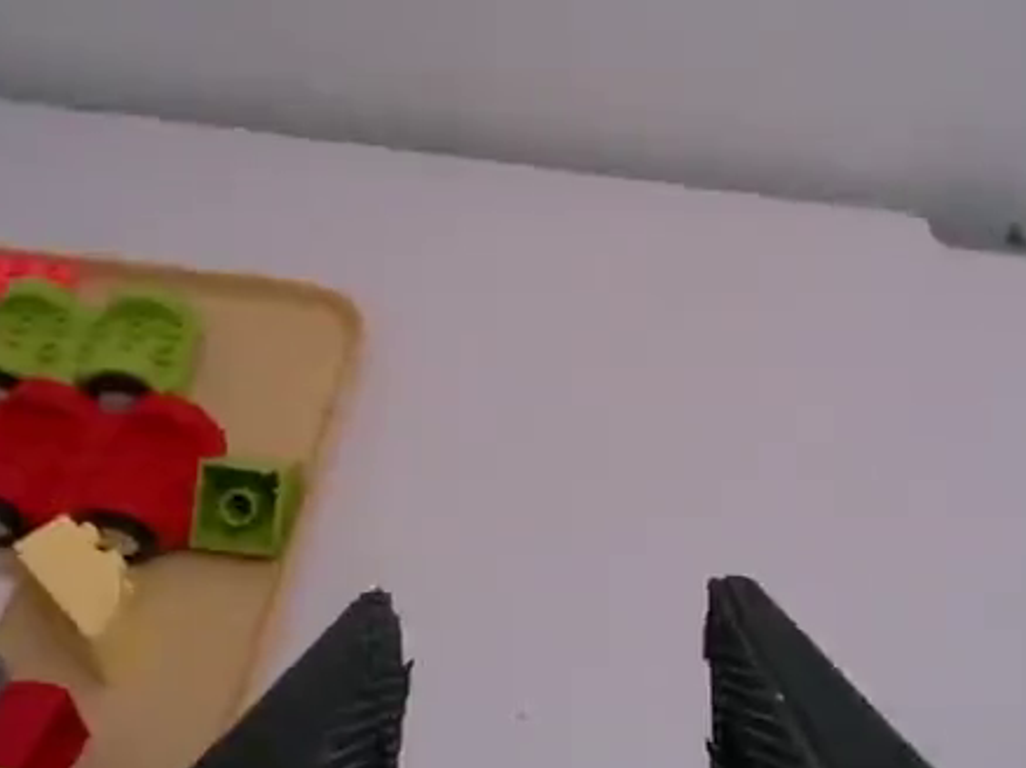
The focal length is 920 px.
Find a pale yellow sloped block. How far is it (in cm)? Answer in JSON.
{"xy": [76, 577], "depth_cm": 30.0}
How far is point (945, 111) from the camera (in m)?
0.563
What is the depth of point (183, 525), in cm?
33.6
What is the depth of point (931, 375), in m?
0.468
